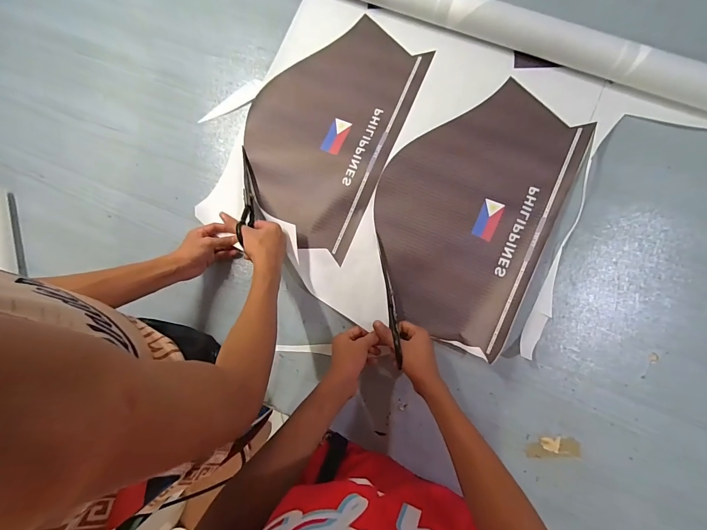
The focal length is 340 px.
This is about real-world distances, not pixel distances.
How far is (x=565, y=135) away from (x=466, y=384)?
1.640ft

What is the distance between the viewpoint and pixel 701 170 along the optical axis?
2.043 feet

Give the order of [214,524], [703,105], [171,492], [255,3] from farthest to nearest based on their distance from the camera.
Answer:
[255,3] → [703,105] → [171,492] → [214,524]

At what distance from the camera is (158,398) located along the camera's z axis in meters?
0.208

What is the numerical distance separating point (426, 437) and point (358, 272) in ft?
1.032

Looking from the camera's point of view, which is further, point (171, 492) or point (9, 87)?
point (9, 87)

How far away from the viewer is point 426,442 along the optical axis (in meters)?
0.590

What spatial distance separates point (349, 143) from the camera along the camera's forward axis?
67.0cm

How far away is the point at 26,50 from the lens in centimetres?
72.9

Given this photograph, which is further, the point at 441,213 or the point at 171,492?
the point at 441,213

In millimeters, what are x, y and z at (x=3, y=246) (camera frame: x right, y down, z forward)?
(-733, -40, 711)

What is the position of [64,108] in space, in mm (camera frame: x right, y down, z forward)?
(-624, -339, 731)

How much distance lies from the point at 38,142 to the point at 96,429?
89.0 cm

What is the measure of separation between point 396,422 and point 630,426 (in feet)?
1.310

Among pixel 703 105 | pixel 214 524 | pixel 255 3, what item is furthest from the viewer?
pixel 255 3

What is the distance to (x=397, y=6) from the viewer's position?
0.677 m

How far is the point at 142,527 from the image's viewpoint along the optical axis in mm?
1161

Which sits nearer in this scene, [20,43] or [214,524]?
[214,524]

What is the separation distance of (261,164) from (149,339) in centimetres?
38.2

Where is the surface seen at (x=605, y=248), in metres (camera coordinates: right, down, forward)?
(0.454, -0.029, 0.609)

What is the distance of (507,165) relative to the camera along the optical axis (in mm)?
638

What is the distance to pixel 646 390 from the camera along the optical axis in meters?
0.586

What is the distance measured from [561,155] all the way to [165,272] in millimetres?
735
